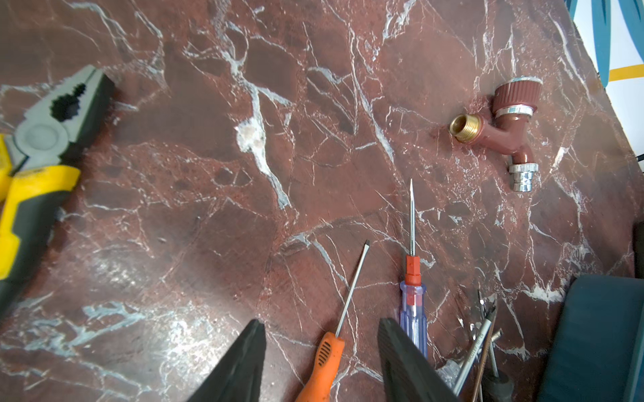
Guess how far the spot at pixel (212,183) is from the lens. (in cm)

~15.6 centimetres

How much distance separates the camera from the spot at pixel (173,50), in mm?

~152 millimetres

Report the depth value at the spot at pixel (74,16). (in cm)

~13.6 centimetres

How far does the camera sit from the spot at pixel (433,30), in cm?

~23.1 centimetres

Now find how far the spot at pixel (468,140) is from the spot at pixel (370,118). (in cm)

~10.1 centimetres

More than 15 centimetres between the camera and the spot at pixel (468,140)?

Yes

